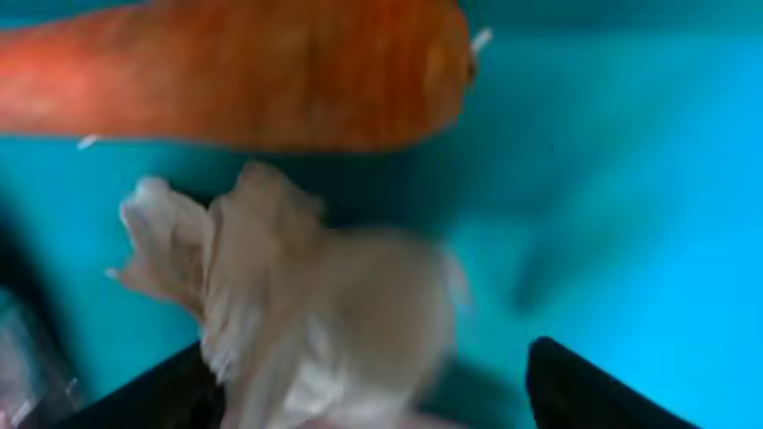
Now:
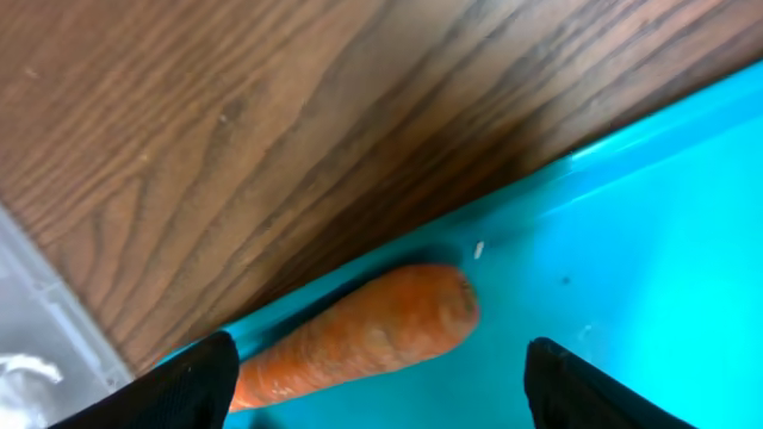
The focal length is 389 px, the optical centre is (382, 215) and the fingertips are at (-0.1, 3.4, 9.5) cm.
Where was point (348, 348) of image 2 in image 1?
[217, 52]
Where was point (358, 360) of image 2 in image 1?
[224, 86]
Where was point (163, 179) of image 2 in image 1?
out of view
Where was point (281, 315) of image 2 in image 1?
out of view
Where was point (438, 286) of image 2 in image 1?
[441, 9]
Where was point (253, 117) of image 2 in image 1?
out of view
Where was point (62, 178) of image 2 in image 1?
out of view
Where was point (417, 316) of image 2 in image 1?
[388, 39]
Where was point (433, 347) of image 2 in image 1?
[379, 122]
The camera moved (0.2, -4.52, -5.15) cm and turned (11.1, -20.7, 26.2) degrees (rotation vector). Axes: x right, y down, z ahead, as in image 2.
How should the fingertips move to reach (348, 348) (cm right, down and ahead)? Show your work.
Match in image 1: (217, 52)
Lens distortion: small
With the camera's turn undone = (217, 52) rotated by (-11.1, 20.7, -26.2) degrees = (335, 191)
Disparity in y = 191 − 348 = -157 px
Pixels from centre = 191 − 215 = -24 px
Depth = (focal length × move down − pixels from centre × move ahead) / disparity = (389 × (-4.52) − (-24) × (-5.15)) / (-157) = (-1758.28 − 123.6) / (-157) = -1881.88 / (-157) = 12.0 cm
Right of the camera = (x − centre x) × depth / focal length = (348 − 382) × 12.0 / 389 = -1.0 cm
Down from the camera = (y − centre y) × depth / focal length = (348 − 215) × 12.0 / 389 = 4.1 cm
From the fingertips = (right, down, depth) − fingertips = (-1.0, 4.1, 12.0) − (-0.1, 3.4, 9.5) = (-0.9, 0.7, 2.5) cm
Between the fingers? no
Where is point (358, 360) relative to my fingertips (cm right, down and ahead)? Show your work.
Match in image 1: (224, 86)
Lens distortion: small
With the camera's turn undone = (224, 86) rotated by (-11.1, 20.7, -26.2) degrees = (351, 214)
Disparity in y = 214 − 360 = -146 px
Pixels from centre = 214 − 215 = -1 px
Depth = (focal length × move down − pixels from centre × move ahead) / disparity = (389 × (-4.52) − (-1) × (-5.15)) / (-146) = (-1758.28 − 5.15) / (-146) = -1763.43 / (-146) = 12.1 cm
Right of the camera = (x − centre x) × depth / focal length = (358 − 382) × 12.1 / 389 = -0.7 cm
Down from the camera = (y − centre y) × depth / focal length = (360 − 215) × 12.1 / 389 = 4.5 cm
From the fingertips = (right, down, depth) − fingertips = (-0.7, 4.5, 12.1) − (-0.1, 3.4, 9.5) = (-0.6, 1.1, 2.6) cm
Between the fingers? no
